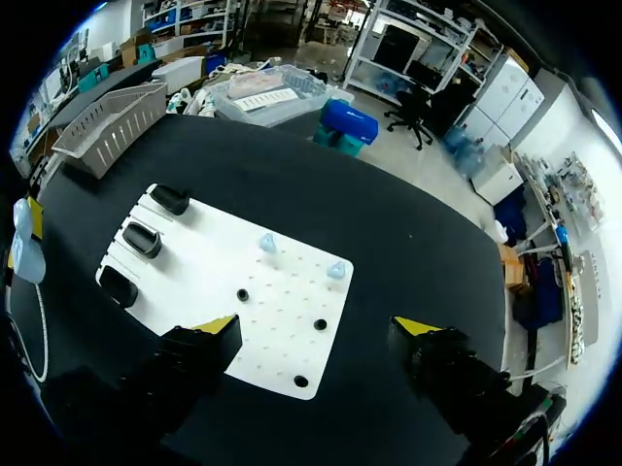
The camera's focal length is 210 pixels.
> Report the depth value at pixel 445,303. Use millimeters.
roughly 248 mm
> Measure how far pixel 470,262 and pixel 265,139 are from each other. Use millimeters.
roughly 427 mm
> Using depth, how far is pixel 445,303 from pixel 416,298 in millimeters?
roughly 60 mm
